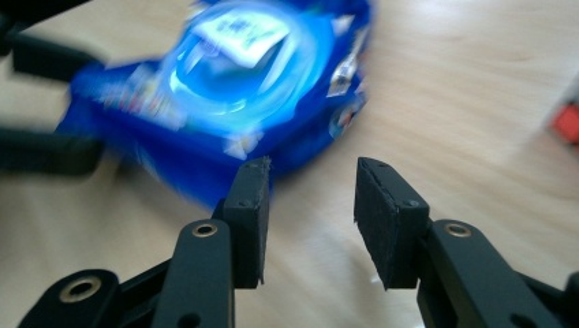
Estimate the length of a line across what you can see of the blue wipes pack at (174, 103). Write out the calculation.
Real span ≈ 14.9 cm
Opposite edges: (71, 103), (363, 103)
Span in pixels = 363 - 71 = 292 px
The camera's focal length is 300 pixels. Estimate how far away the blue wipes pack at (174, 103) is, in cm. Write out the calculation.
Depth = focal length · real span / span in pixels = 300 · 14.9 / 292 = 15.3 cm
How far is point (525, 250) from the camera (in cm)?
11.5
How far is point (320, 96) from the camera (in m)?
0.15
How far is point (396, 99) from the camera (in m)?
0.18
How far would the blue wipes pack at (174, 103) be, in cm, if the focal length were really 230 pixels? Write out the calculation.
Depth = focal length · real span / span in pixels = 230 · 14.9 / 292 = 11.7 cm
